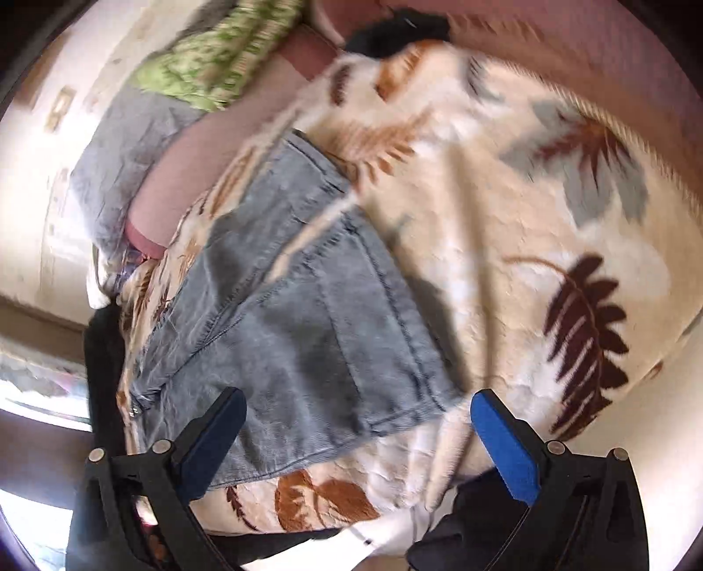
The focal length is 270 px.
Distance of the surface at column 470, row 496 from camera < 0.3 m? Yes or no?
yes
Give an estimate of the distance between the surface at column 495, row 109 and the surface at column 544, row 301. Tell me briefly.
They're about 0.176 m apart.
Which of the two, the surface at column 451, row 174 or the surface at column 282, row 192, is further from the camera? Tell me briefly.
The surface at column 282, row 192 lies farther out.
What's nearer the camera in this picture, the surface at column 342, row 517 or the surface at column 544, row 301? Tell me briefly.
The surface at column 544, row 301.
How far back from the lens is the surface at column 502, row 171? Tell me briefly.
The surface at column 502, row 171 sits about 0.160 m away.
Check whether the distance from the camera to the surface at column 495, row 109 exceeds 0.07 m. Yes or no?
yes
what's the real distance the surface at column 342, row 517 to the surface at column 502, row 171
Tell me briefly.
Approximately 0.288 m.
